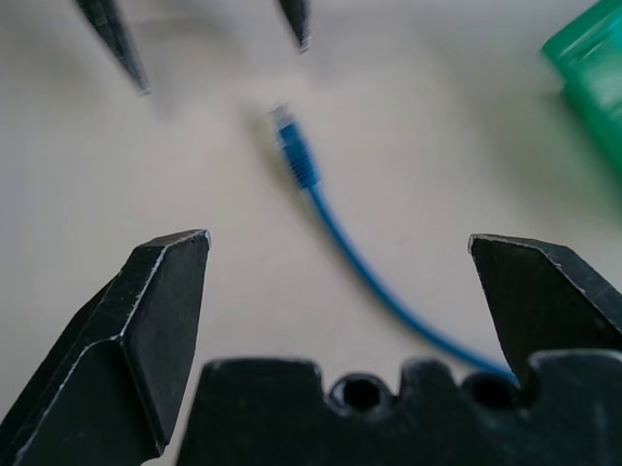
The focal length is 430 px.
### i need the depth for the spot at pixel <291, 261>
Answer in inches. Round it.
7 inches from the camera.

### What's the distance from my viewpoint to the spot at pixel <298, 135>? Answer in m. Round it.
Roughly 0.19 meters from the viewpoint.

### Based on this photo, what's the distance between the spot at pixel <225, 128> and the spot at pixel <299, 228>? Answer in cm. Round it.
My estimate is 6 centimeters.

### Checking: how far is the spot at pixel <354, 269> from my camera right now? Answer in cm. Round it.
18 centimeters from the camera.

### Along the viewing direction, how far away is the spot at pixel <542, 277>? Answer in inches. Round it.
That's 3 inches.

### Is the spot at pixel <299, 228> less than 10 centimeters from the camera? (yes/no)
no

